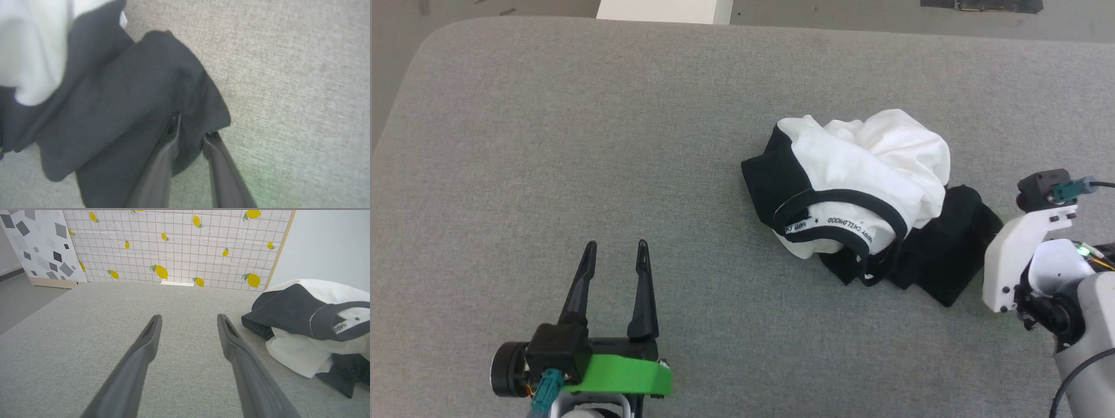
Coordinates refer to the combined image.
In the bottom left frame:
**The garment seen at column 303, row 311 and the speckled panel seen at column 38, row 245: which is further from the camera?**
speckled panel

**Quick check: how far is the lemon-patterned panel seen at column 173, row 248 from the surface at column 184, row 260 (m)? Leave out the unit.**
0.095

**If I drew a straight line from the garment seen at column 303, row 311 to the speckled panel seen at column 38, row 245, how long would it be (m)? Leave out the unit.**
1.421

**How far away does the surface at column 255, row 223 sit from the point where this was shot (m)? Leave out the unit.**
0.706

**Give me the range from the camera to the lemon-patterned panel seen at column 173, row 248. (in m) Leave out the unit.**
0.827

**What's the depth to the surface at column 37, row 244 (m)? Leave out the unit.**
0.900

**Is the separation between the surface at column 45, row 354 and the camera under 0.09 meters?**
no

**Tell me how far into the scene the surface at column 184, row 260 sits, measured from the camera. (in m) Leave out the unit.**
0.861

